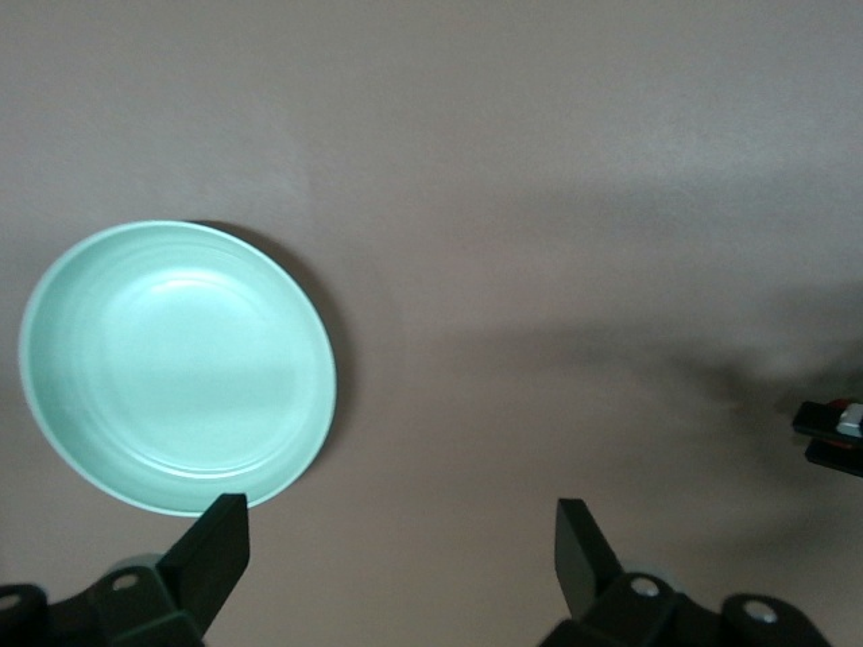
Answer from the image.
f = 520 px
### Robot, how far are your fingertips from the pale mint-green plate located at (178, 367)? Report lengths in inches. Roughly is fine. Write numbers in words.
ten inches

